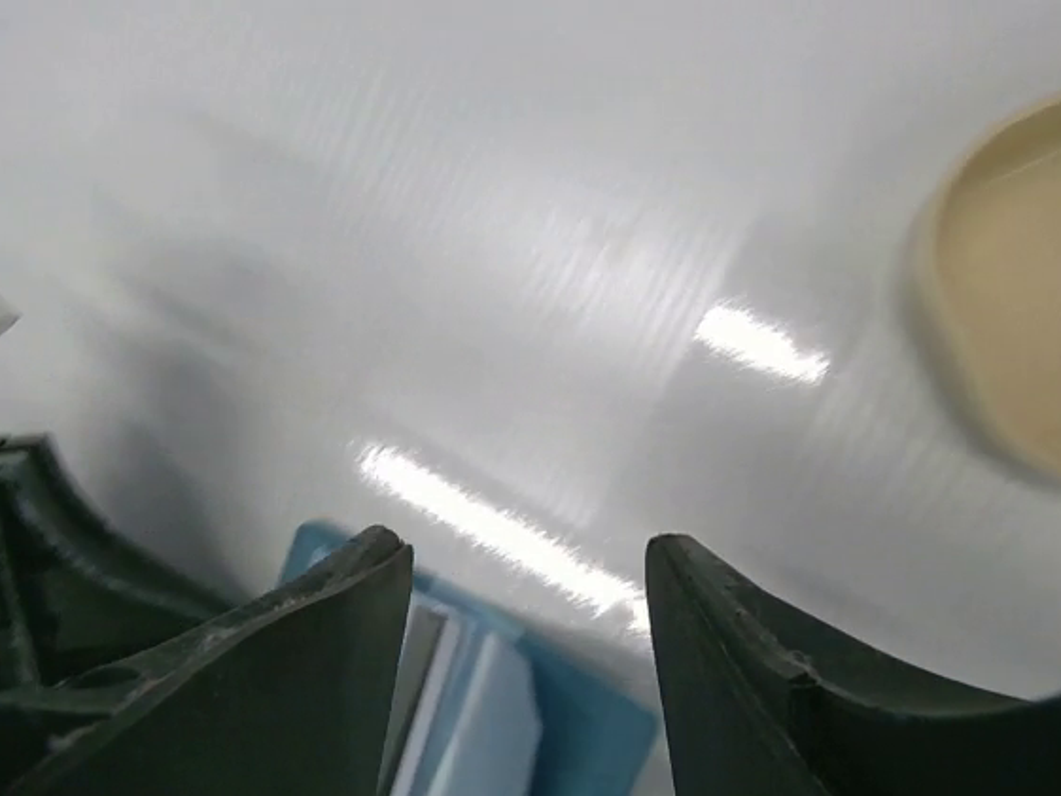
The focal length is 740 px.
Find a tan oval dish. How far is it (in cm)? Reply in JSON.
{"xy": [1054, 284], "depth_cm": 21.9}
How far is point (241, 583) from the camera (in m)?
0.300
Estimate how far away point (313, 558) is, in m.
0.289
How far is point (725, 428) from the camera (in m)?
0.251
